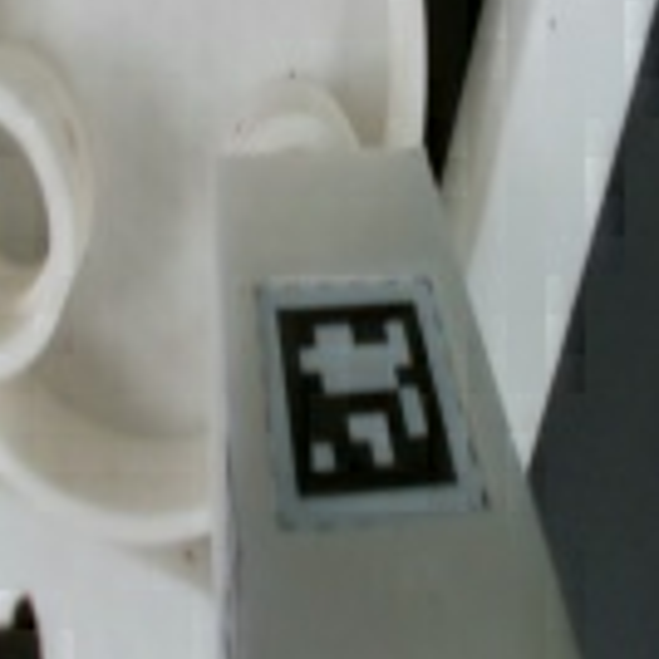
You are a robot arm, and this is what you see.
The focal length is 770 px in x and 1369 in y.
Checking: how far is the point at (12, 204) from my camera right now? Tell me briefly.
16.6 cm.
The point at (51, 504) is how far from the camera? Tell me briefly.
15.5 cm or so.
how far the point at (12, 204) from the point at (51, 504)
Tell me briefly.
Roughly 3.9 cm.
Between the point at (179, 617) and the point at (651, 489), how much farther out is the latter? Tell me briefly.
Roughly 3.1 cm farther from the camera.
